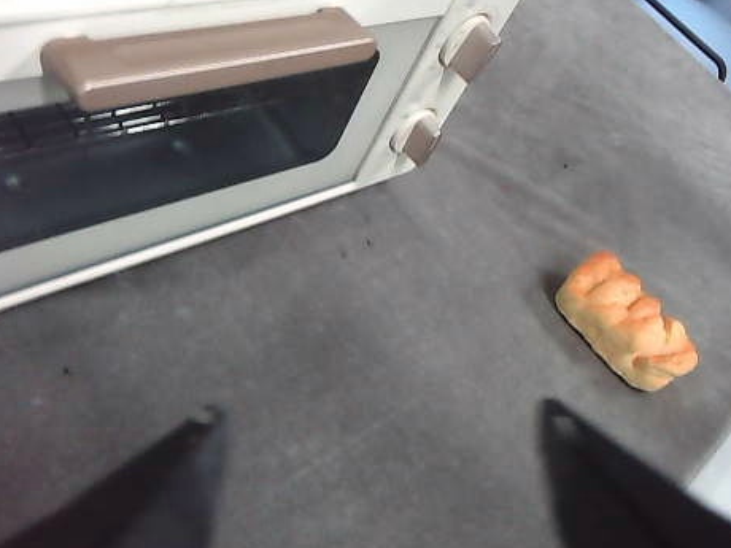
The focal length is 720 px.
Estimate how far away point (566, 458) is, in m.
0.101
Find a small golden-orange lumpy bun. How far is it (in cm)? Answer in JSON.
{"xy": [625, 320], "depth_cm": 51.4}
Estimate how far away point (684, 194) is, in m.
0.726
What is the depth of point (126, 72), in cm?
24.8
